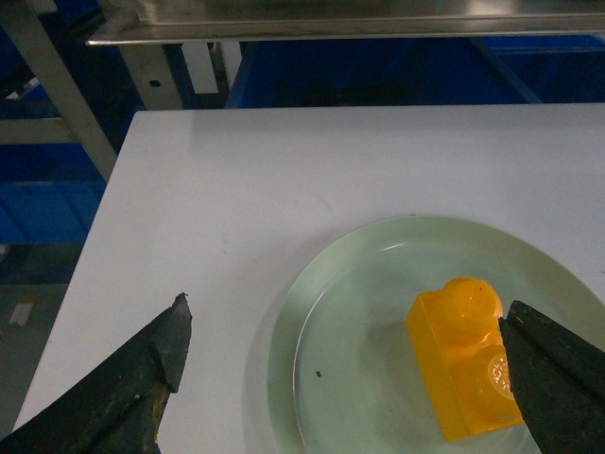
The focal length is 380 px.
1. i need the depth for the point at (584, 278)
about 236 mm
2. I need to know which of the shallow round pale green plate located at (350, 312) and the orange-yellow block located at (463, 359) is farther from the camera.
the shallow round pale green plate
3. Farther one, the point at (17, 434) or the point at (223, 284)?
the point at (223, 284)
